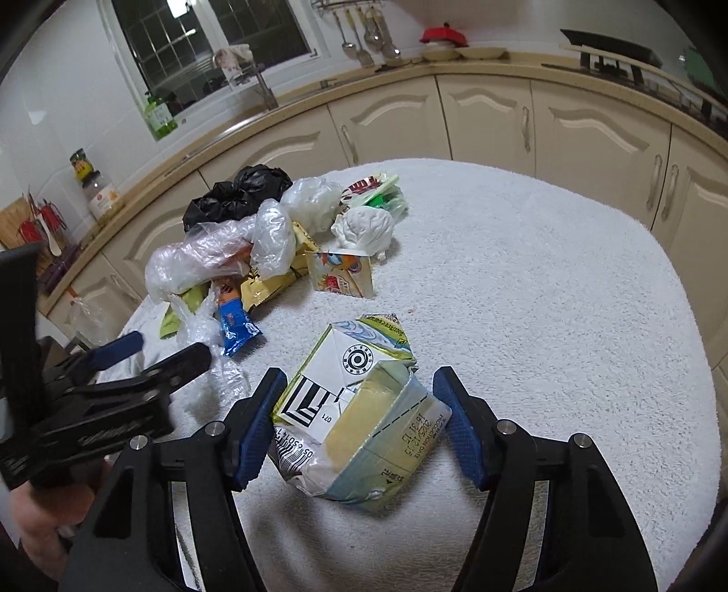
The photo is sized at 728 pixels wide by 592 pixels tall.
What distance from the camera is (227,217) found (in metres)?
0.22

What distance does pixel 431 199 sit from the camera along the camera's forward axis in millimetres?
231

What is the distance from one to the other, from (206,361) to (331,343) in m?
0.09

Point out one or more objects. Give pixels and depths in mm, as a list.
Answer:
- flattened milk carton (355, 410): 86 mm
- white crumpled wad (364, 232): 183 mm
- table (546, 296): 134 mm
- small printed carton (341, 273): 180 mm

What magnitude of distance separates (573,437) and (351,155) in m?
0.91

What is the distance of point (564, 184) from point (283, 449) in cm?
87.2

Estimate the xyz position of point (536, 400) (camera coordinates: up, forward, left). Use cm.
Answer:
(-4.6, 10.2, -8.1)

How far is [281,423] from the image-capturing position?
0.09 m

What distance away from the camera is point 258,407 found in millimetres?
87

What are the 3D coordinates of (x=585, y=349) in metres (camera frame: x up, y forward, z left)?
(-0.026, 0.105, -0.115)

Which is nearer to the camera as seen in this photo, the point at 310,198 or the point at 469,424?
the point at 469,424

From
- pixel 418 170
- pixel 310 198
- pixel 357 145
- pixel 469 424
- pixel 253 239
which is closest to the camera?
pixel 469 424

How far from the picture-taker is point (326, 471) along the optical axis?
7.7 centimetres

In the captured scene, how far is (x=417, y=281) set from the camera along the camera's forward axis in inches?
6.86

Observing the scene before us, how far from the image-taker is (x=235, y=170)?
0.70 m

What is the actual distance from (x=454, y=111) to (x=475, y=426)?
3.430 feet

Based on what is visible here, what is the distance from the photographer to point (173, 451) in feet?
0.21

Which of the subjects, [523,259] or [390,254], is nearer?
[523,259]
